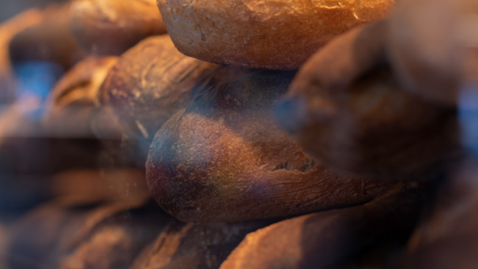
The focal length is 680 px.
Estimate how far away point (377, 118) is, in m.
0.387
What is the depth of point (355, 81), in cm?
39.0
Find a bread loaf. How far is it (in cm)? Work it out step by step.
Location: (241, 160)
Edges: (152, 141), (388, 186)
Apparent span = sqrt((388 - 152)^2 + (186 - 141)^2) = 240 px
True span: about 19.0 cm
Distance = focal length * true span / apparent span = 680 * 19.0 / 240 = 53.8 cm
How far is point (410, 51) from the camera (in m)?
0.352
